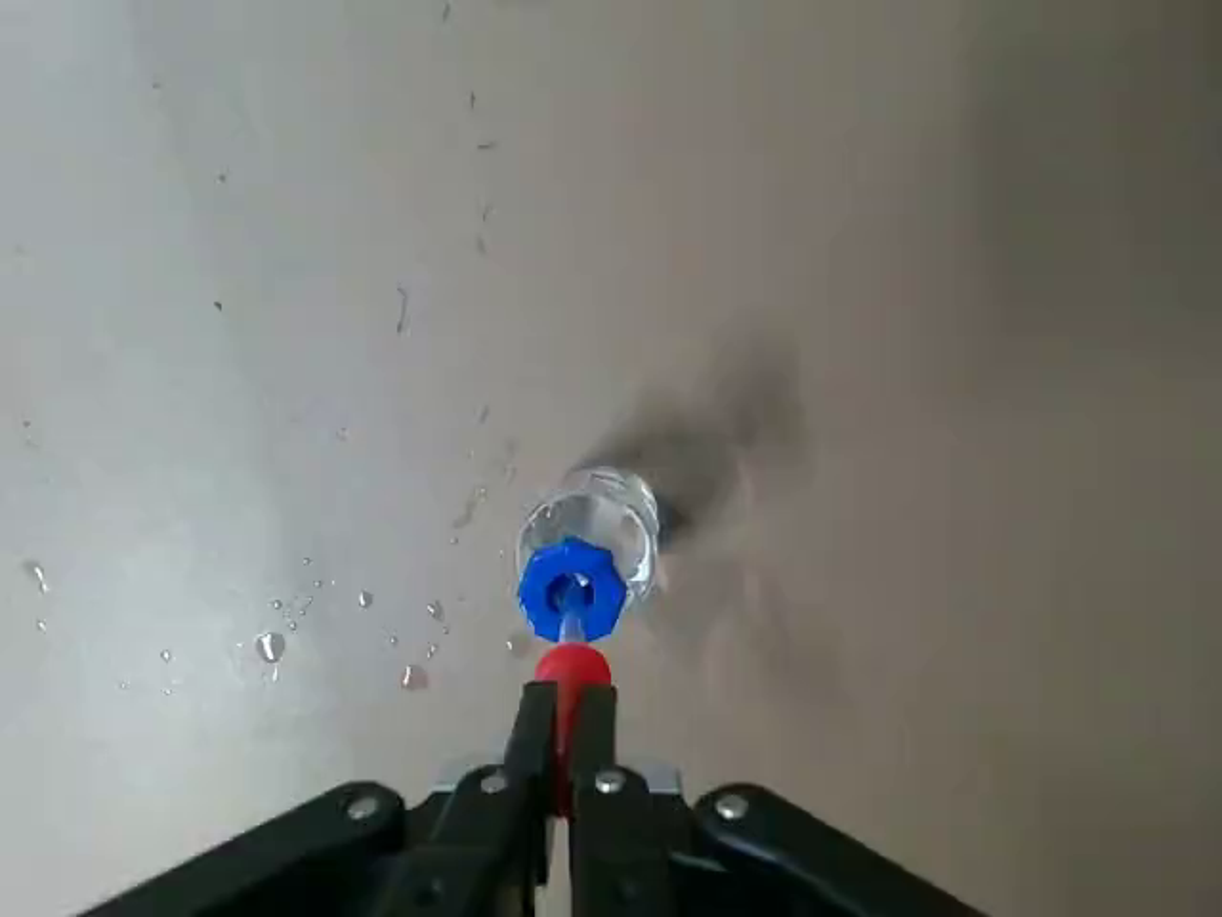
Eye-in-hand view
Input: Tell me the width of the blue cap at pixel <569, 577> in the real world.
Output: approx. 3.3 cm
